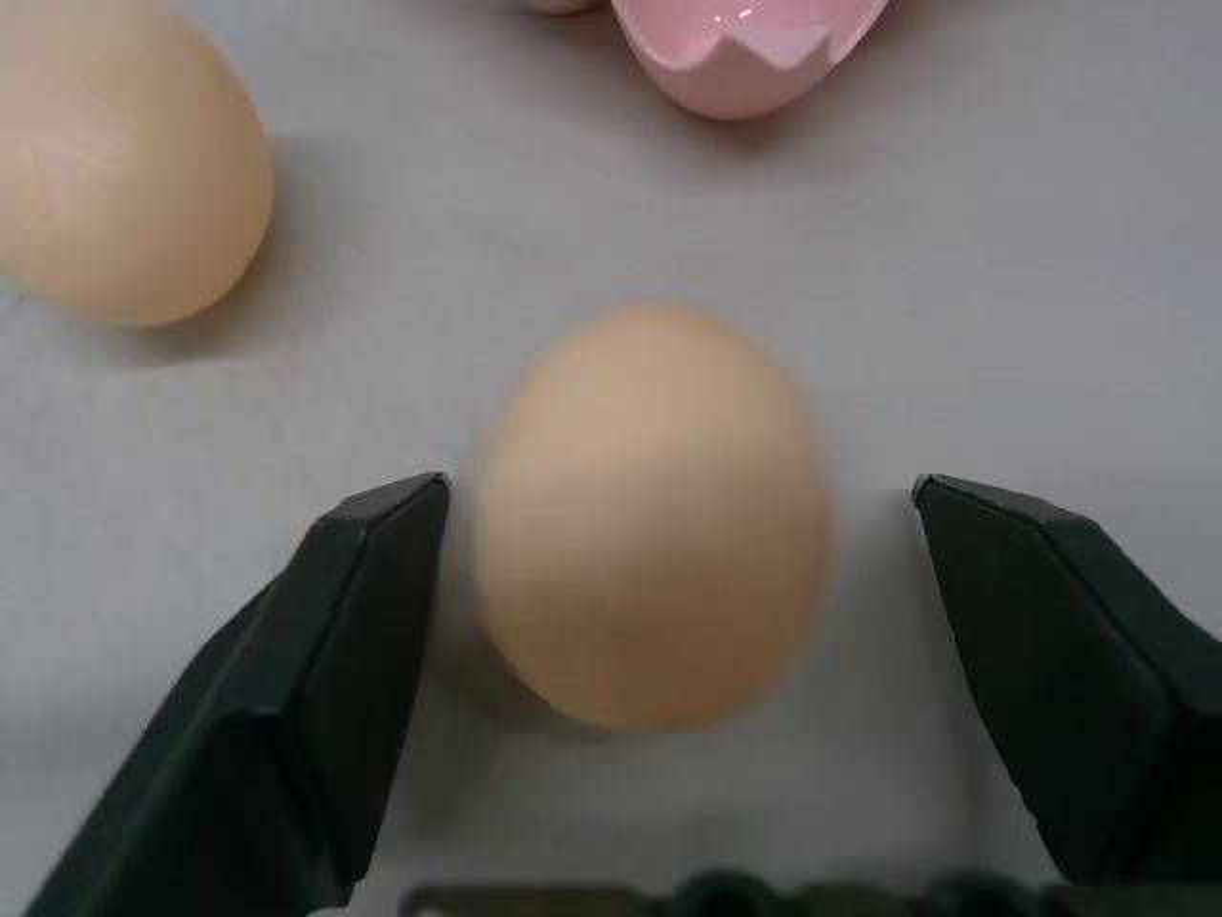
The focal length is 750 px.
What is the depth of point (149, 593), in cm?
9.4
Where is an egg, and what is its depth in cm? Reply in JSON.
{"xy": [652, 526], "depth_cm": 7.7}
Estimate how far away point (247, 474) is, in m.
0.102
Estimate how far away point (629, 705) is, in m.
0.078
